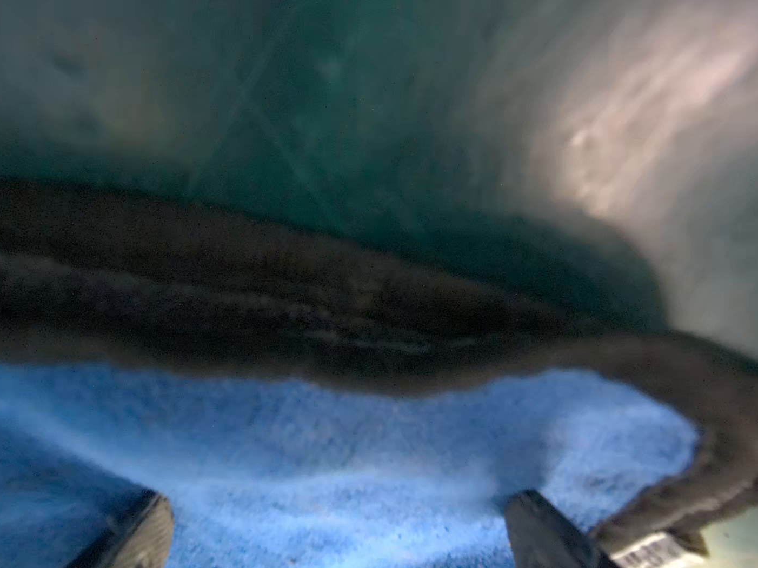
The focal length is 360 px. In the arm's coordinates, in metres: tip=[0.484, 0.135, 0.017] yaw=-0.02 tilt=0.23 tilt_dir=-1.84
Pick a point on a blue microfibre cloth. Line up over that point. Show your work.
Blue microfibre cloth: pixel (336, 496)
Going straight down, the gripper lands at: (332, 515)
Offset right in the image ≈ 0.002 m
Offset up in the image ≈ 0.012 m
Image right, in the arm's axes = (cos(yaw), sin(yaw)) = (cos(-0.02), sin(-0.02)) = (1.000, -0.020)
Image up, in the arm's axes = (-sin(yaw), cos(yaw)) = (0.020, 1.000)
Move = offset right × image right + offset up × image up = 0.002 × (1.000, -0.020) + 0.012 × (0.020, 1.000) = (0.002, 0.012) m
Target = tip + move = (0.484, 0.135) + (0.002, 0.012) = (0.486, 0.147) m
Distance to move = √(0.002² + 0.012²) = 0.012 m
Lined up to begin with (within 0.02 m)? 0.012 < 0.02, so yes
